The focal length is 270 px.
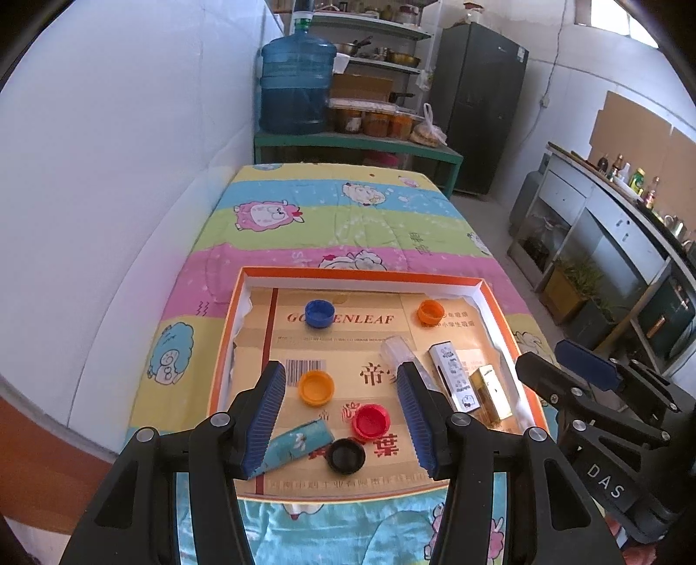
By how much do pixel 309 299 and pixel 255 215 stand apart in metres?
0.217

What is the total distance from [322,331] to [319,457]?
0.127 m

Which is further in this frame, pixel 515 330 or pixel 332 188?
pixel 332 188

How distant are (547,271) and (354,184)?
1202 millimetres

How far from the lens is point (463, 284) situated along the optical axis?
32.4 cm

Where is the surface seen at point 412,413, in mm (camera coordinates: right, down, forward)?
(26, 44, 93)

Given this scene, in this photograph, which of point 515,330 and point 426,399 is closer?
point 426,399

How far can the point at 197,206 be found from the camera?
0.374 meters

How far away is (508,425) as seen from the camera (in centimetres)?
21.7

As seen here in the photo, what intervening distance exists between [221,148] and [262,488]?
58.4 cm

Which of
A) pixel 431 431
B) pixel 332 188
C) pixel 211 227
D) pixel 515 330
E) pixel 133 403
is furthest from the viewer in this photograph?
pixel 332 188

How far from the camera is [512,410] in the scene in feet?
0.750

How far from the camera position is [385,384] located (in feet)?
0.782

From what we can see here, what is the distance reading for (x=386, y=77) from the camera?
159.6 cm

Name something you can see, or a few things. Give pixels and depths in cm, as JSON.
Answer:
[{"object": "tray", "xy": [366, 274], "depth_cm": 30.6}, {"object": "yellow cap", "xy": [316, 387], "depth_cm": 22.2}, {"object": "teal box", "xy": [298, 444], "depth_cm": 18.4}, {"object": "red cap", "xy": [370, 420], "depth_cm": 21.0}, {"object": "blue cap", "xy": [319, 314], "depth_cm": 28.5}, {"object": "orange cap", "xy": [431, 312], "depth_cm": 30.9}]

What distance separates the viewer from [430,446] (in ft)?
0.229

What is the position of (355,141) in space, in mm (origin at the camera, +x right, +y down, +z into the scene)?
(44, -565, 854)

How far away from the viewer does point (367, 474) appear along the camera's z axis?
18.3 centimetres
